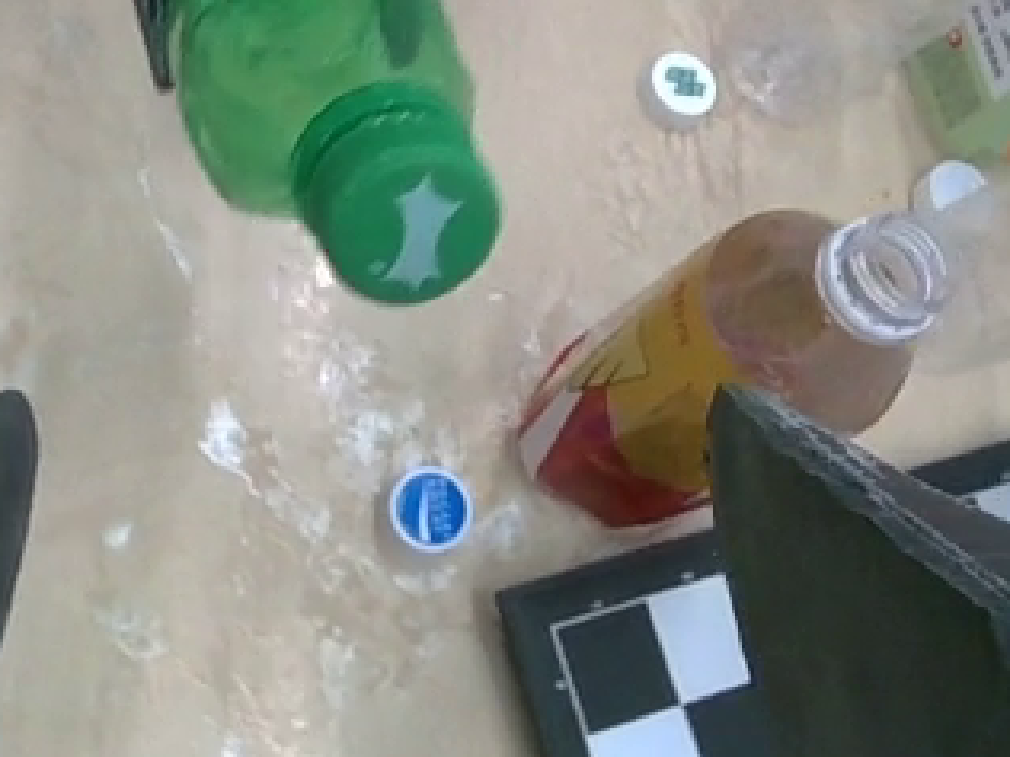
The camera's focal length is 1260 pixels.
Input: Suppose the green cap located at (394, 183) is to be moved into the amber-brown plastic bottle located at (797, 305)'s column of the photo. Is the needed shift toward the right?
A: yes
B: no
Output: A
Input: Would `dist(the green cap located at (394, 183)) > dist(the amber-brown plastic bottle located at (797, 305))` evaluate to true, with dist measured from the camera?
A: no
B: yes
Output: A
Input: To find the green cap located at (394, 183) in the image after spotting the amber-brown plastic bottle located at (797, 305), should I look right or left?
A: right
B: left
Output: B
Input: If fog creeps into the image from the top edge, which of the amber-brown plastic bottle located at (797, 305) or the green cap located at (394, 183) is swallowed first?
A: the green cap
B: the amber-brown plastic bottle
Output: A
